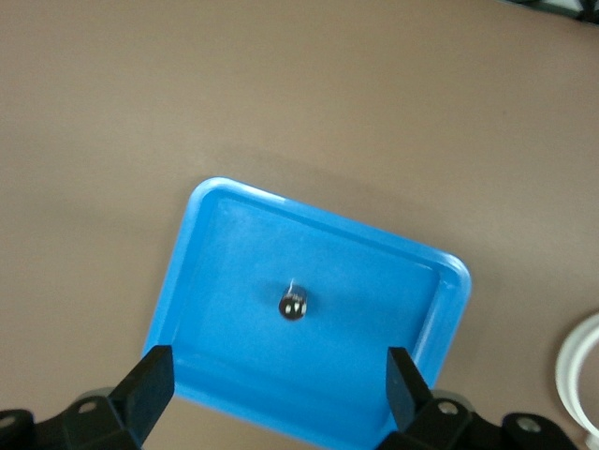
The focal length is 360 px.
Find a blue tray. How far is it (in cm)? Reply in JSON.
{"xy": [304, 379], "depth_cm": 44.9}
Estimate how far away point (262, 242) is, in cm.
43.7
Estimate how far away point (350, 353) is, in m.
0.44
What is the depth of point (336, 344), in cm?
44.4
